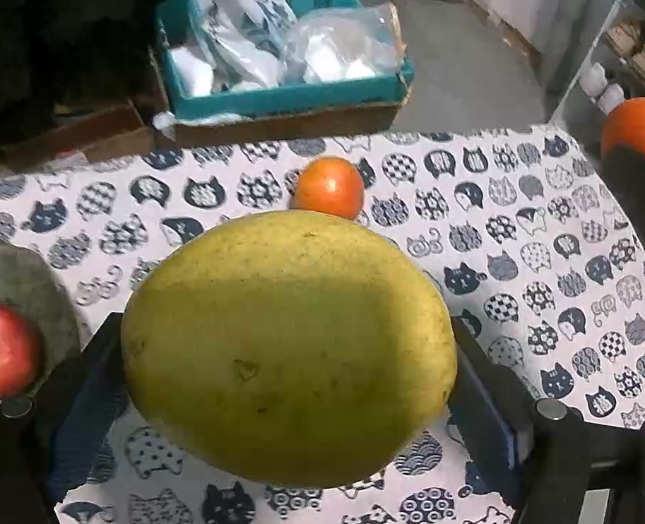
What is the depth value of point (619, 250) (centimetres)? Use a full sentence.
The distance from the camera to point (619, 250) is 44.5 centimetres.

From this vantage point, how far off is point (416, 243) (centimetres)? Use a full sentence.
From where the picture was taken, point (416, 243) is about 42.3 centimetres away.

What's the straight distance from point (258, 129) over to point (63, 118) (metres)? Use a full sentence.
A straight line from point (258, 129) to point (63, 118) would be 0.474 metres long.

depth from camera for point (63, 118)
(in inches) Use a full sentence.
Seen from the camera, point (63, 118) lies at a depth of 28.4 inches.

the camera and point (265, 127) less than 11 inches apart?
No

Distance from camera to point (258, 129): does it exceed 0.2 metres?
Yes

